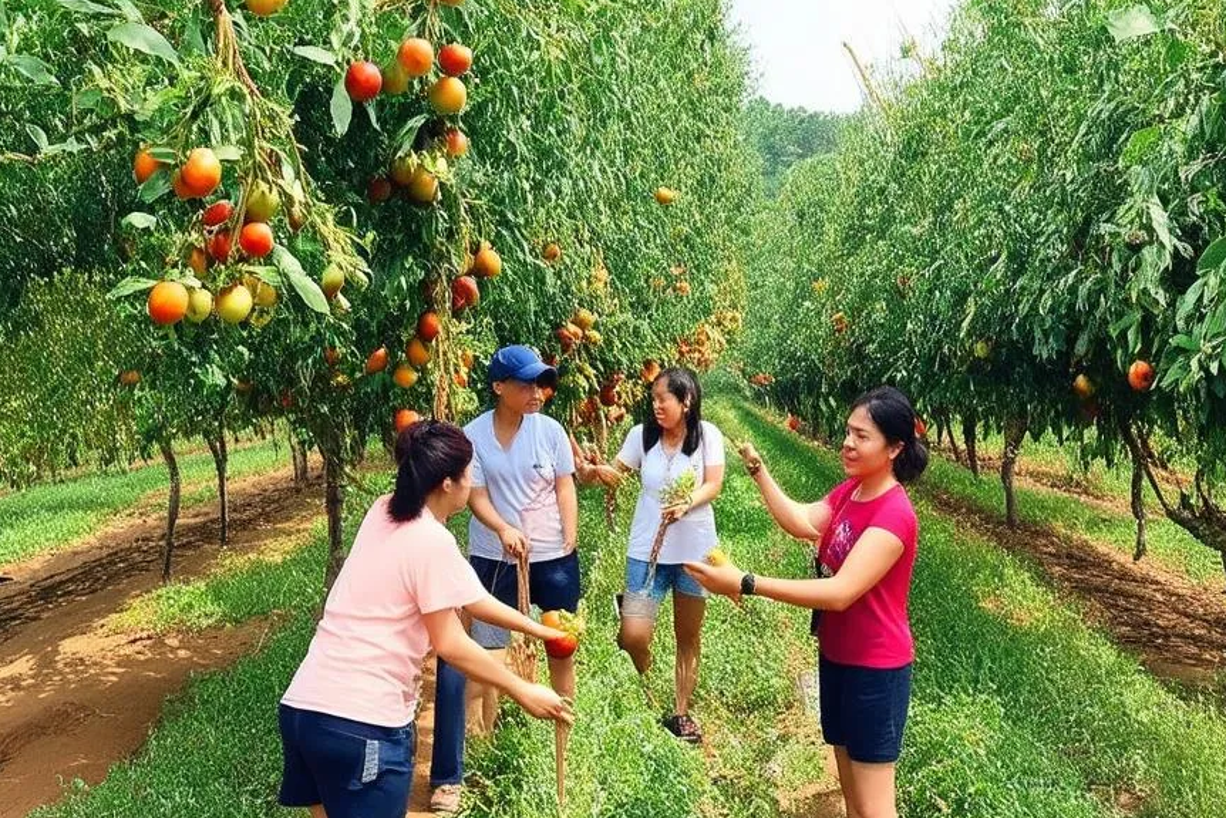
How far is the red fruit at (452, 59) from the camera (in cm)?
345.9
